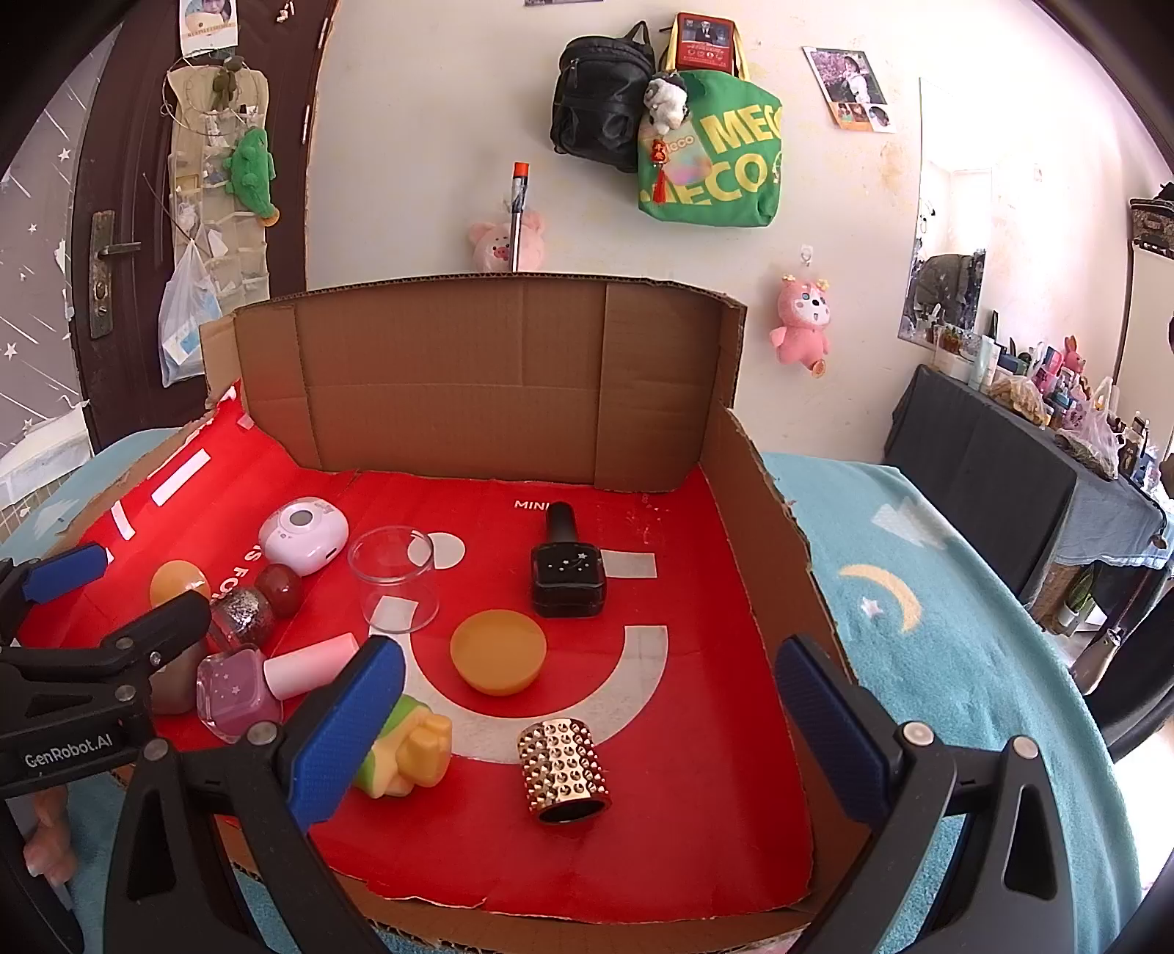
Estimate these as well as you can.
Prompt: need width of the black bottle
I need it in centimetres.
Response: approximately 3.4 centimeters

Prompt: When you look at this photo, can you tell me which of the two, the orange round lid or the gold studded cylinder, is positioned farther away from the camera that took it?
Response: the orange round lid

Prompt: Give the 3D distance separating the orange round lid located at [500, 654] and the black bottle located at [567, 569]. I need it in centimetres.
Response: approximately 5.6 centimeters

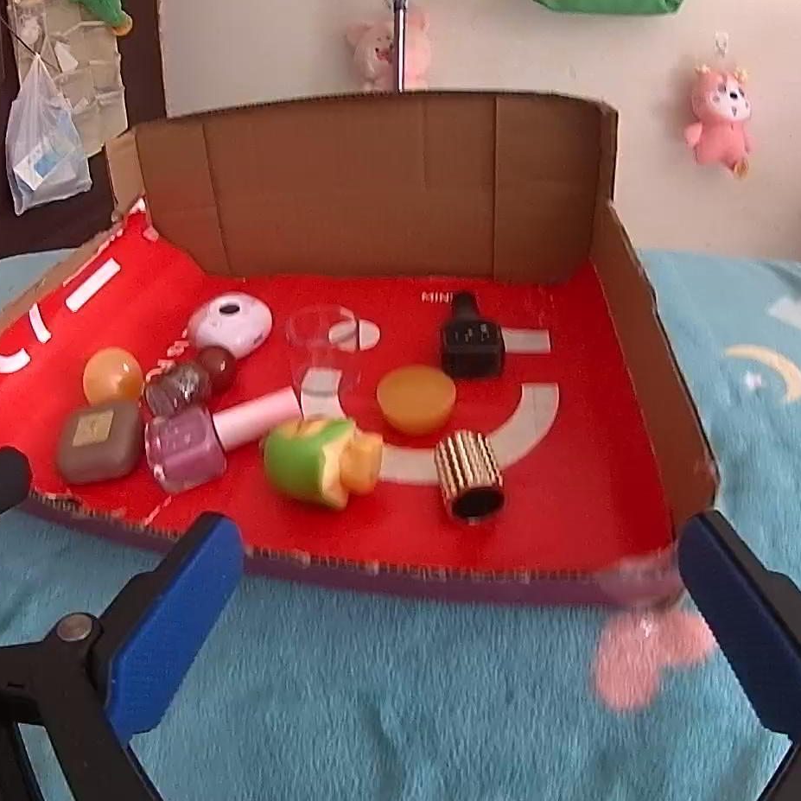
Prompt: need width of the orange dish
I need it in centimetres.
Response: approximately 3.7 centimeters

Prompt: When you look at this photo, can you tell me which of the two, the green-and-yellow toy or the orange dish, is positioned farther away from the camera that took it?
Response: the orange dish

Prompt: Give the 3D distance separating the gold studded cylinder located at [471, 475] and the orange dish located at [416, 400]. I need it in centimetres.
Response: approximately 6.1 centimeters

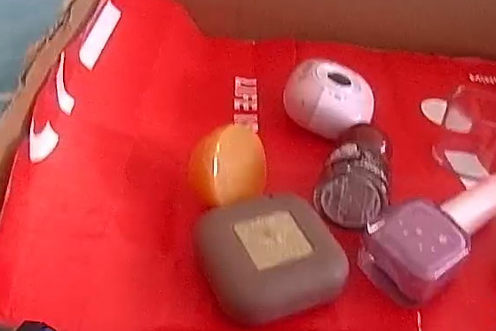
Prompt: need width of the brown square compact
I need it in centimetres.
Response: approximately 4.8 centimeters

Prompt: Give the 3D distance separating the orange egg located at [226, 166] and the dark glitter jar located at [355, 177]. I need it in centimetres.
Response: approximately 5.0 centimeters

